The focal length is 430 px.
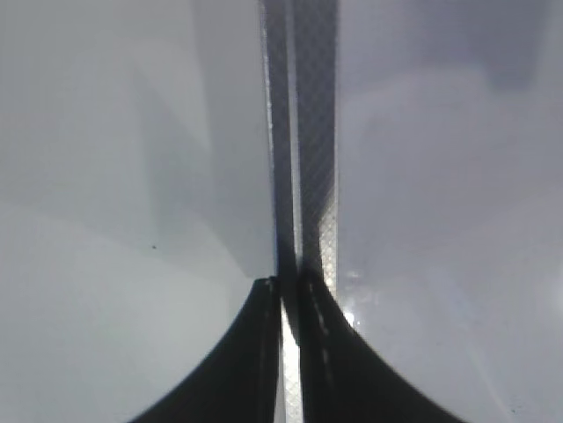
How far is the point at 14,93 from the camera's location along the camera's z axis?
0.103m

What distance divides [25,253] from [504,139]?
12.8 cm

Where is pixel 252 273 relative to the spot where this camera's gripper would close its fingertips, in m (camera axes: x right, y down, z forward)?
(-0.011, -0.013, 0.004)

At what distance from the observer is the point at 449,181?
0.362 ft

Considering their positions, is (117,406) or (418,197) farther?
(117,406)

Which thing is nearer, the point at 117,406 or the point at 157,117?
the point at 157,117

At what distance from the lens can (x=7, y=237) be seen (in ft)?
0.385

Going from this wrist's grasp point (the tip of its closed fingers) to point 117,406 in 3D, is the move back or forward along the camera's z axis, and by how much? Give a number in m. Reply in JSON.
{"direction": "forward", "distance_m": 0.022}

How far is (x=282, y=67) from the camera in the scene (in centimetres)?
9.9

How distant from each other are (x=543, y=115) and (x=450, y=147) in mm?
23

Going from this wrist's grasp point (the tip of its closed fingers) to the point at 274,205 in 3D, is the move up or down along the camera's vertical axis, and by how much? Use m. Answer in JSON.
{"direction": "up", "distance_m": 0.033}

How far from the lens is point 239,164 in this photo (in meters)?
0.110

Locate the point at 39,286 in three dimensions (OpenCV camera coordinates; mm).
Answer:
(-69, 25, 124)

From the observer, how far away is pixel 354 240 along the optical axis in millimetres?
116

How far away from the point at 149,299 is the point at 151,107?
56 millimetres

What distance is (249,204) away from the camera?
114 millimetres

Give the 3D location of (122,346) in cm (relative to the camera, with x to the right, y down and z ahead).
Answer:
(-4.8, 4.5, 13.3)

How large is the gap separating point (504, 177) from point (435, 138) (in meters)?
0.022

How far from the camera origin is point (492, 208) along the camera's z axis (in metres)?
0.114

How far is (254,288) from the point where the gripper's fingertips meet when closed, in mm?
19

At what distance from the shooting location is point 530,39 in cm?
9.7

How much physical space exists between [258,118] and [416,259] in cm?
5.8

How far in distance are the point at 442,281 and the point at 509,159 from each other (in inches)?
1.47

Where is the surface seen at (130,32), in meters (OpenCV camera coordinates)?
(-0.034, -0.037, 0.099)

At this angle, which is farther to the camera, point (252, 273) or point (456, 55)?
point (252, 273)
